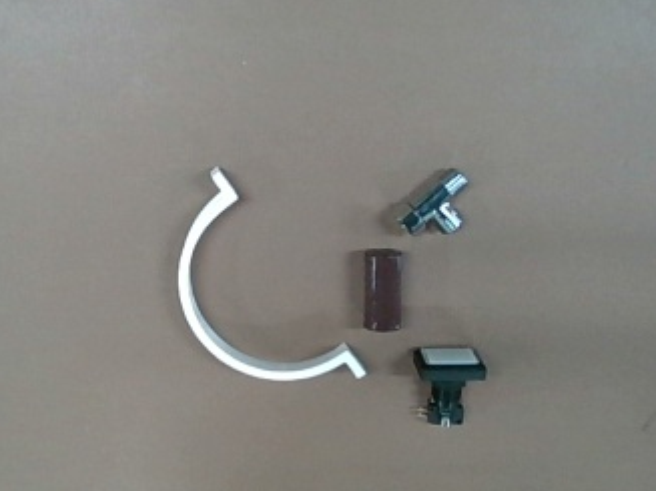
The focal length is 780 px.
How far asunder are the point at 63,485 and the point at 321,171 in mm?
344

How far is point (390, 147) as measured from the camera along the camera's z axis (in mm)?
613

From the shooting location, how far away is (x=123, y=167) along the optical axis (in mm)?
594

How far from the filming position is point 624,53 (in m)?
0.62

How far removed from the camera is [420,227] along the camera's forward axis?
610 mm

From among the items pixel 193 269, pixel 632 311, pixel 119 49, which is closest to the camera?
pixel 119 49

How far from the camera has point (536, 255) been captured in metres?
0.64

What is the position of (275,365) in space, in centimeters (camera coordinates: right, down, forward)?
(-4.3, 9.7, 62.4)

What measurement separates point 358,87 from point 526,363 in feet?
0.86

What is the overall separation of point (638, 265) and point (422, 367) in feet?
0.63

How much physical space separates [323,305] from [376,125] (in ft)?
0.49

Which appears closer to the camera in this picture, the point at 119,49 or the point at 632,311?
the point at 119,49

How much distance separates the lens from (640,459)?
68.4 centimetres

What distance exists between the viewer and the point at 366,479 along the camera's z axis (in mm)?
663

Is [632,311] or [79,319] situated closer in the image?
[79,319]

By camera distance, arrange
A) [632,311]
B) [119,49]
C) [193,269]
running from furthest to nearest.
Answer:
[632,311] > [193,269] > [119,49]

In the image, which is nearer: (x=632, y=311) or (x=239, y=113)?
(x=239, y=113)

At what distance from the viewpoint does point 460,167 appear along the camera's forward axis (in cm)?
62.1

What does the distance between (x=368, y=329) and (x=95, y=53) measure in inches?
11.79

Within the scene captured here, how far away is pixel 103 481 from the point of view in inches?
25.23

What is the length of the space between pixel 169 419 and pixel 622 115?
431 mm

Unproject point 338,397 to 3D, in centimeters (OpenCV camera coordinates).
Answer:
(0.7, 12.6, 64.7)

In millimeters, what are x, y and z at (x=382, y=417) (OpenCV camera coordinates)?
(43, 143, 654)
